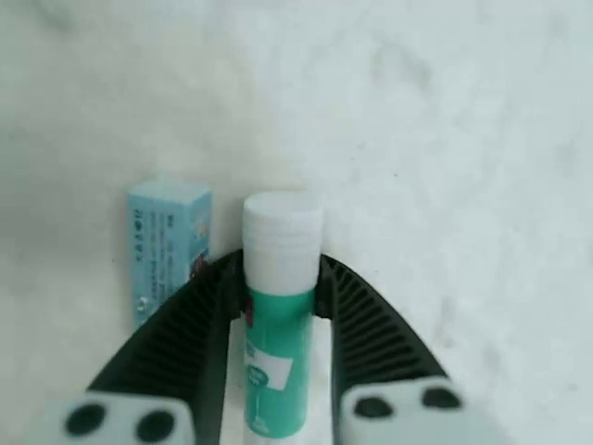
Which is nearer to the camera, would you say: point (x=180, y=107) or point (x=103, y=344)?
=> The closer one is point (x=180, y=107).
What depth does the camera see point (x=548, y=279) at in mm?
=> The depth is 140 mm.
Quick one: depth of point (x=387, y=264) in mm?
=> It's roughly 139 mm from the lens.
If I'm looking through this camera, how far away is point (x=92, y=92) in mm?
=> 124 mm from the camera.
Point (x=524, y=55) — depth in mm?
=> Depth: 121 mm.
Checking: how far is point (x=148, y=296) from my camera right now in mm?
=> 125 mm or so.
